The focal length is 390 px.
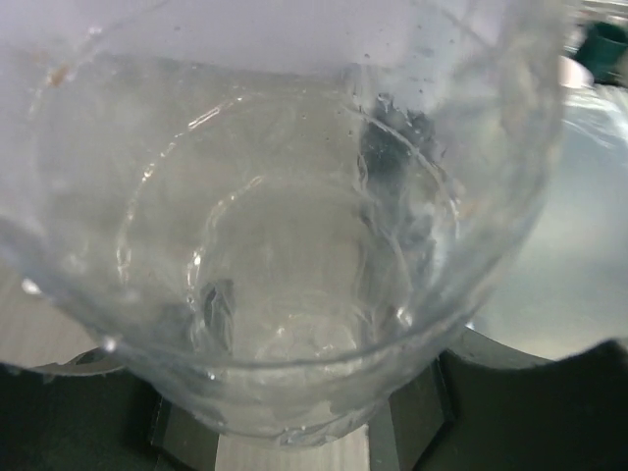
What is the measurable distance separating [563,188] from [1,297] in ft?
2.504

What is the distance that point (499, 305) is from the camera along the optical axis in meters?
0.466

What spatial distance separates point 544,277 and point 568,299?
0.126 feet

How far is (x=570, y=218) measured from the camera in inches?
22.36

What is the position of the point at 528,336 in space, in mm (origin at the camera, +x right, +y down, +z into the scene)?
(250, 115, 446)

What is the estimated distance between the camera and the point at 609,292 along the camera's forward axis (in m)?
0.495

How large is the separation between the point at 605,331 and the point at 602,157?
362mm

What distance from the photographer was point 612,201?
1.977ft

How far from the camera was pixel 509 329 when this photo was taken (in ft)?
1.472

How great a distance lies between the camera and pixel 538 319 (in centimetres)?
46.1

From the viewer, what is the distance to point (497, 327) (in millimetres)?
448

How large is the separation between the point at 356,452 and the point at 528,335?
0.806 feet

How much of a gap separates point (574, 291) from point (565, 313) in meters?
0.040

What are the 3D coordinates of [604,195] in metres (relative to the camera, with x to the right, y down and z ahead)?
(0.463, -0.067, 0.608)

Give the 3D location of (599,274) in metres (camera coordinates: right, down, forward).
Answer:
(0.382, 0.049, 0.512)

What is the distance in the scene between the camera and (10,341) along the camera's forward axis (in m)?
0.373

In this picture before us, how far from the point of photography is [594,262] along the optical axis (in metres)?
0.523
